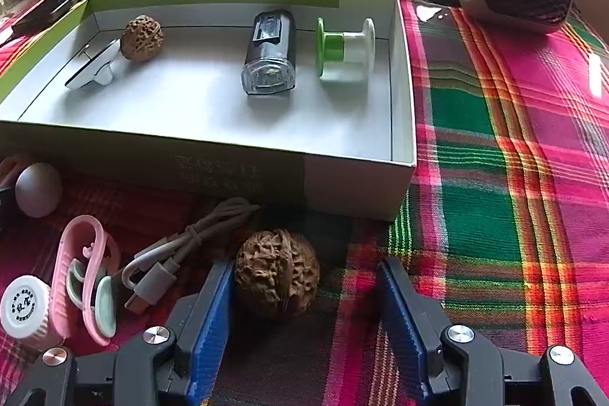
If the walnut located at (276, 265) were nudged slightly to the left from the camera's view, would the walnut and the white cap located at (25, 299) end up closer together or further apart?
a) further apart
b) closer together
b) closer together
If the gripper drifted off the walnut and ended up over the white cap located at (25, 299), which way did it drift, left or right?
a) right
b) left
b) left
